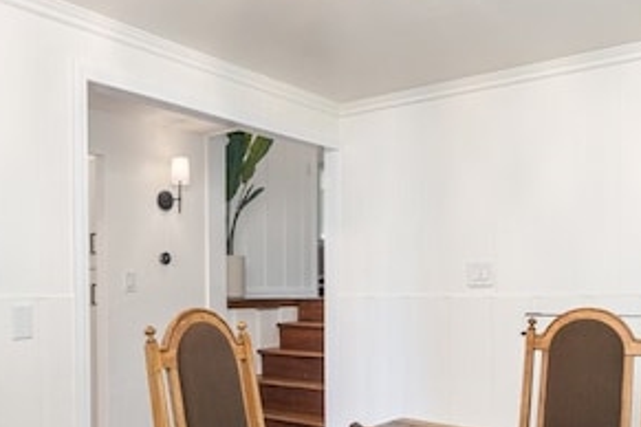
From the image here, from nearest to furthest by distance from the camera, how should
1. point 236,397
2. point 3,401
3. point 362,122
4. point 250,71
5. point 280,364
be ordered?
point 236,397, point 3,401, point 250,71, point 362,122, point 280,364

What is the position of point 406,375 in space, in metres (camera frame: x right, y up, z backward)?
(0.49, -0.96, -3.87)

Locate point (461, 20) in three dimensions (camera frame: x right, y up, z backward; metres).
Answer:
(0.58, 0.80, -3.06)

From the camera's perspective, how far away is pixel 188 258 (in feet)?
15.0

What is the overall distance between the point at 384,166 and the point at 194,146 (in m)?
1.39

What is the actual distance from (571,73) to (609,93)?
0.69 ft

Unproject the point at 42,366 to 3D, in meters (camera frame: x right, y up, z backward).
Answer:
(-1.09, -0.60, -2.46)

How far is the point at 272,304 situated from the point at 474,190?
2150 millimetres

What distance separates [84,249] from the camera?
2.66m

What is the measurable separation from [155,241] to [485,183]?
211 cm

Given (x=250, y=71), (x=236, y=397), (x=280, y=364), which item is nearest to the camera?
(x=236, y=397)

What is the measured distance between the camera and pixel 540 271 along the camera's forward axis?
140 inches

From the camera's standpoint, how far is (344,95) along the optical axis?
4.14 metres

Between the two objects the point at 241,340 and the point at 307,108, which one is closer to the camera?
the point at 241,340

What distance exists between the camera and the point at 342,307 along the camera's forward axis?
4202mm

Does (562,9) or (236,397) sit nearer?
(236,397)

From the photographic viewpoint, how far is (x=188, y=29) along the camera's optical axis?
3.03 metres

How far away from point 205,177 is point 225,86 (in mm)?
1315

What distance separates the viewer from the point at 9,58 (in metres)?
2.51

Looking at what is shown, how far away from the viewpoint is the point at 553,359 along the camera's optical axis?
2.39 metres

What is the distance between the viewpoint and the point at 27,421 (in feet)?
7.84

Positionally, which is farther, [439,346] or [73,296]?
[439,346]

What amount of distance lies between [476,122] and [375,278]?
105 cm
